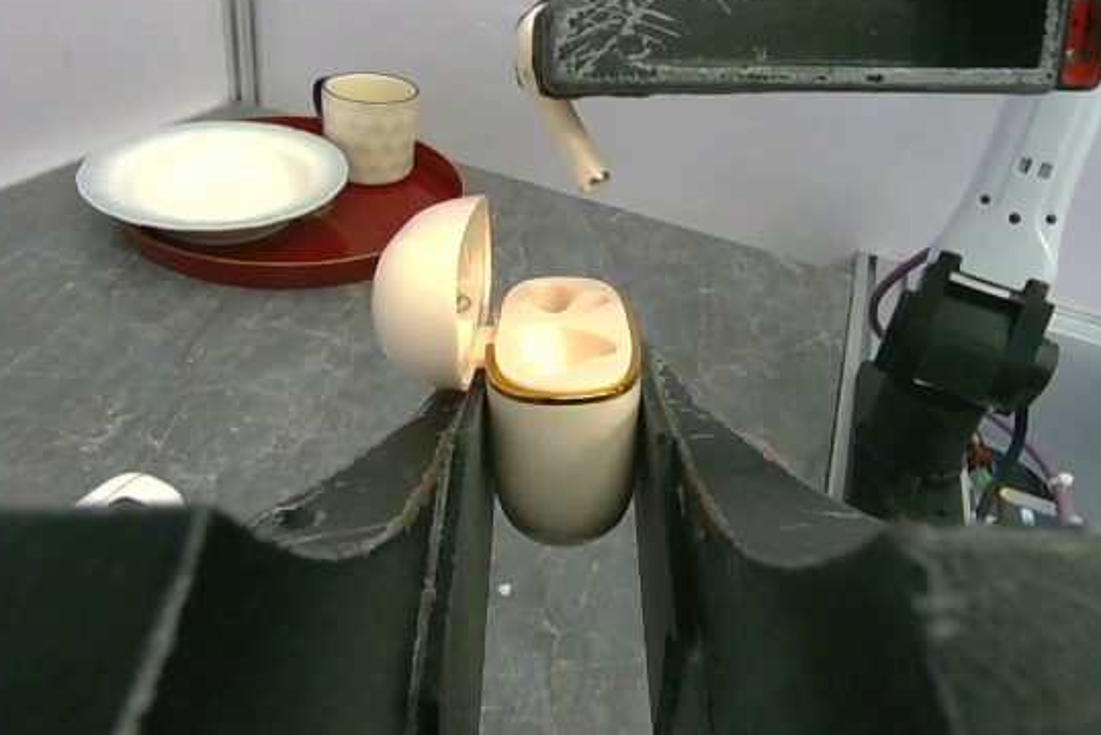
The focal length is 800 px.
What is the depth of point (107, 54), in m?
0.778
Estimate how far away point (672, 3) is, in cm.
12.3
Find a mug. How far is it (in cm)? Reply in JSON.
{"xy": [365, 109], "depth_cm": 72.2}
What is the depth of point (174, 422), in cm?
47.3
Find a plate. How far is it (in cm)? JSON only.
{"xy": [205, 181], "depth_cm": 69.6}
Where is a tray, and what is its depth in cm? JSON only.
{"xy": [328, 248], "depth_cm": 65.6}
